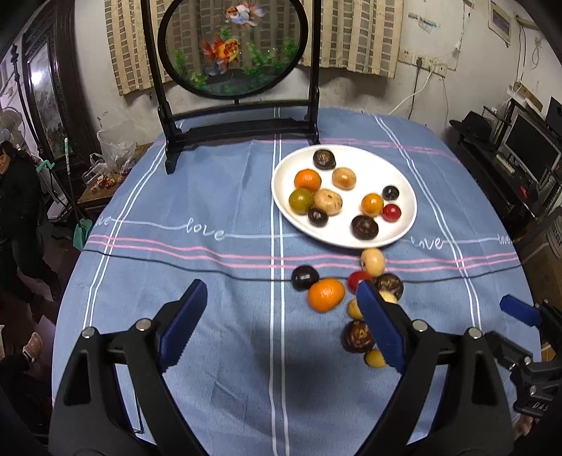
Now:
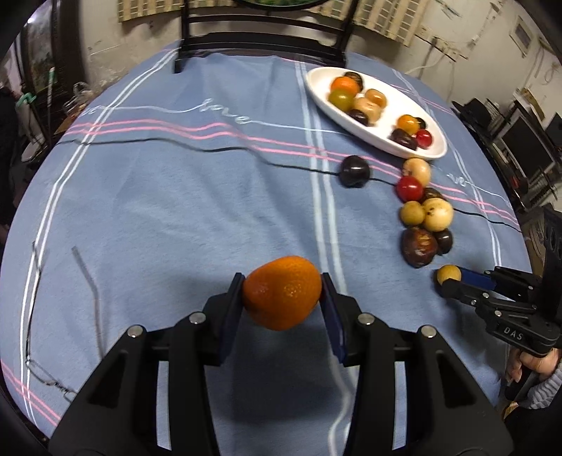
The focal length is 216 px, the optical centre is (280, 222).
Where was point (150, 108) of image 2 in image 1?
[149, 225]
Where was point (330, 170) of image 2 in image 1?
[286, 278]
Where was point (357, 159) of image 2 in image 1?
[306, 268]
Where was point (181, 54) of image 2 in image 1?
[169, 154]
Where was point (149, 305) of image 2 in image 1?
[164, 377]
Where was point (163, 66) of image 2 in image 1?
[158, 166]
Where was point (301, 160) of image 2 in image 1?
[262, 272]
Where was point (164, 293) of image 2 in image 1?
[172, 370]
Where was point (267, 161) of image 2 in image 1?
[235, 276]
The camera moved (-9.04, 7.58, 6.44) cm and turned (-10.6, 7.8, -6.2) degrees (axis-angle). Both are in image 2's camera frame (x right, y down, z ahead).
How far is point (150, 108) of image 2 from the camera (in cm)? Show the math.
Match in image 1: (149, 225)
Lens distortion: too large to triangulate
Depth by eye ≈ 22.6 cm
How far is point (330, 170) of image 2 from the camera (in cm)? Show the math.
Match in image 1: (286, 278)
Lens distortion: small
Without the rotation = (286, 278) rotated by (10.6, -7.8, 6.2) degrees = (253, 236)
Shift in x = 253 - 330 = -77 px
Pixels from centre = 253 - 280 = -27 px
Depth = (focal length × move right - pixels from centre × move ahead) / shift = (216 × (-9.04) - (-27) × 6.44) / (-77) = (-1952.64 - (-173.88)) / (-77) = -1778.76 / (-77) = 23.1 cm
